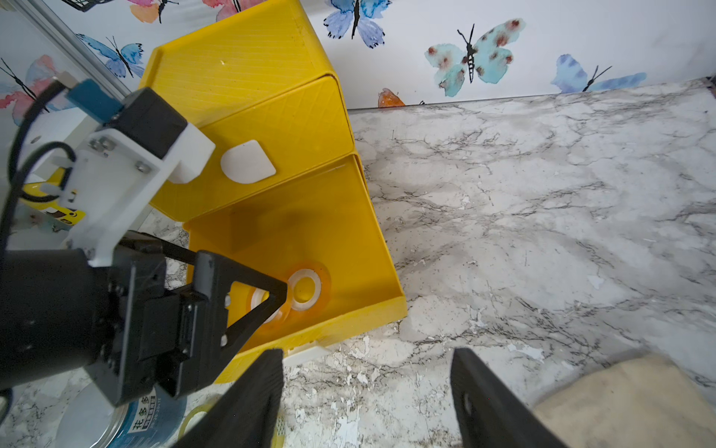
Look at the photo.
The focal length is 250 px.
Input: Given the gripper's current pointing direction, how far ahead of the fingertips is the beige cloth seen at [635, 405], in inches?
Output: 2.7 inches
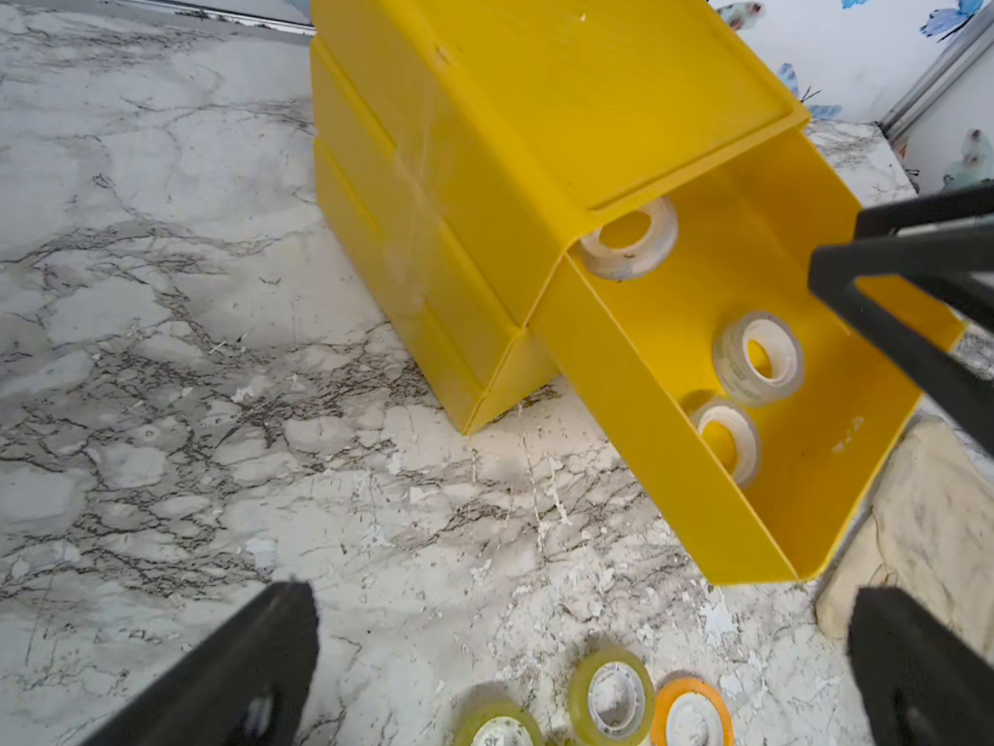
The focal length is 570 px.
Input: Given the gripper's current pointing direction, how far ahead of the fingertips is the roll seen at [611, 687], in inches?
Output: 5.8 inches
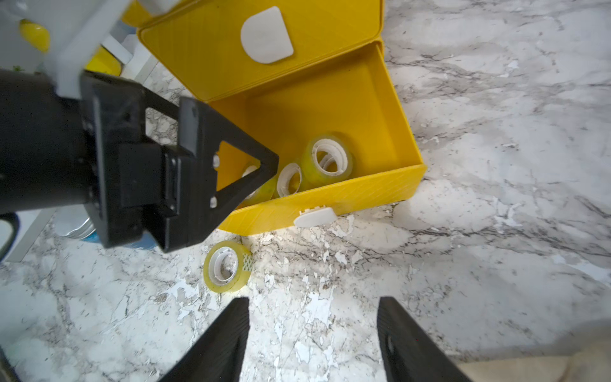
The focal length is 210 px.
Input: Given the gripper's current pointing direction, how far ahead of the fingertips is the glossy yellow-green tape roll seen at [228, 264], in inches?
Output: 4.5 inches
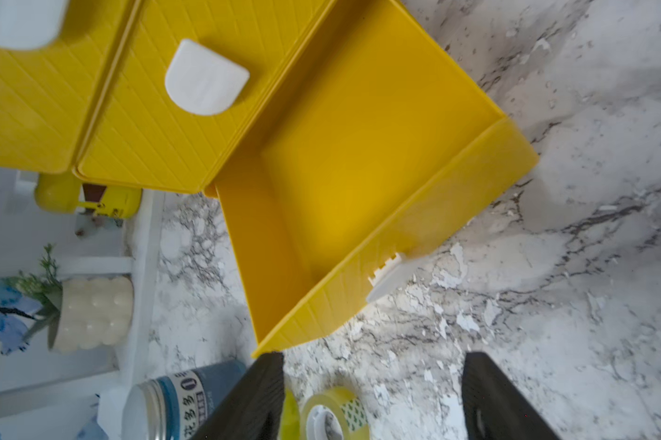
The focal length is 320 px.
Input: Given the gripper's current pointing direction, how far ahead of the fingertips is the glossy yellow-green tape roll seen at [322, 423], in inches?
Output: 2.7 inches
